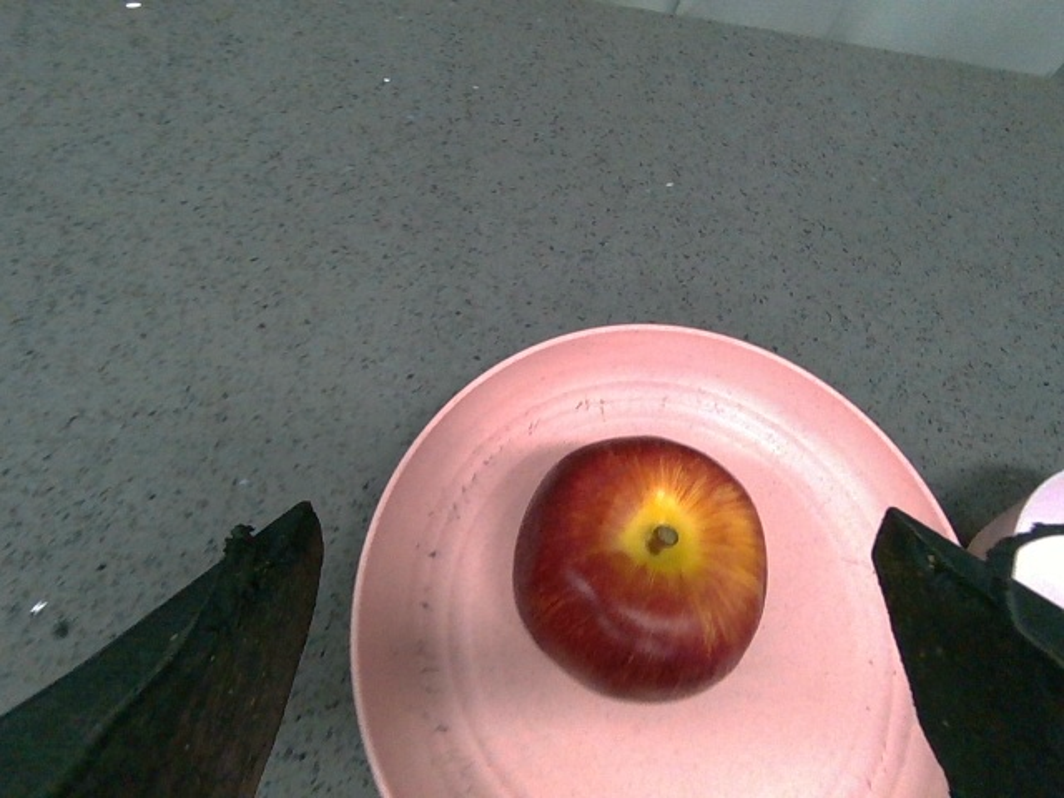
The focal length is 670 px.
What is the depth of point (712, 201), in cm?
35.2
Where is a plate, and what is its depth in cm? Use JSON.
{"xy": [467, 710], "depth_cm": 22.4}
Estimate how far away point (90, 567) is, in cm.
22.9
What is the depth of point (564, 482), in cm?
19.5
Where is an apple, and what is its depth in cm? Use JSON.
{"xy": [640, 572], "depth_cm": 18.0}
